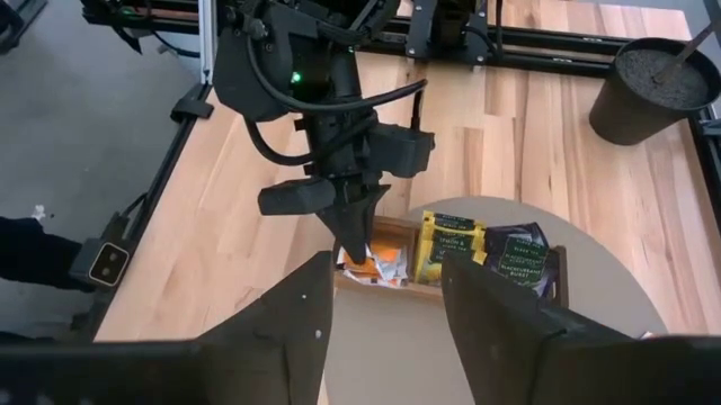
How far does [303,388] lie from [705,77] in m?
0.62

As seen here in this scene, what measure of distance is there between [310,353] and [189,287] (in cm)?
42.0

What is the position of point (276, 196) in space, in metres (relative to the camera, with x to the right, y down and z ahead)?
(-0.060, -0.007, 0.274)

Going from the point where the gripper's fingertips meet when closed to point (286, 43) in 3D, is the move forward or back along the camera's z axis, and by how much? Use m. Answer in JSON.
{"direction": "forward", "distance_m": 0.133}

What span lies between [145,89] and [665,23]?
6.091ft

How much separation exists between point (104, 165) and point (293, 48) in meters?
1.61

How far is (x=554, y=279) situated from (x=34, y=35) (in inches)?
101.78

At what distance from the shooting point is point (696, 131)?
0.51 meters

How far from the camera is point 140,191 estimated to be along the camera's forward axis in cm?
50.3

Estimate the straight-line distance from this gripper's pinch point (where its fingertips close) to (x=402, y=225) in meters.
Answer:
0.31

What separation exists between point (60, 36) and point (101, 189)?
3.431ft

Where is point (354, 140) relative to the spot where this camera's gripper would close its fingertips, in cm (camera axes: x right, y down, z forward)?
(-1.3, -7.3, 19.9)

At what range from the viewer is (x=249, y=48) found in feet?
0.78

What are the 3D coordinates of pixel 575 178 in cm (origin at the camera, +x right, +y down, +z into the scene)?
(29.6, -3.6, 49.2)

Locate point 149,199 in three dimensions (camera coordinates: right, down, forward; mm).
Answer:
(-283, -7, 493)

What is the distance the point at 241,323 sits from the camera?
6.3 centimetres

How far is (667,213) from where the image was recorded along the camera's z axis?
1.528 feet

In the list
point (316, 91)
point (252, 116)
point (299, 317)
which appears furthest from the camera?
point (316, 91)

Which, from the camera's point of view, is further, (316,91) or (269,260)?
(269,260)

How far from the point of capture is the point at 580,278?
430 mm

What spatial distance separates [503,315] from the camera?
72 millimetres

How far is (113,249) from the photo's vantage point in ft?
1.39

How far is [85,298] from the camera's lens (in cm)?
129.6

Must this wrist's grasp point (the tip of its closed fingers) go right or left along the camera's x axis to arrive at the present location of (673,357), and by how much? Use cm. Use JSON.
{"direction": "right", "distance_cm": 2.3}

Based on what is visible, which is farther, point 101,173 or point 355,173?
point 101,173

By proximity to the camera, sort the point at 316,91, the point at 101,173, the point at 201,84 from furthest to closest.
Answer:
the point at 101,173 → the point at 201,84 → the point at 316,91

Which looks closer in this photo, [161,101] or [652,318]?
[652,318]
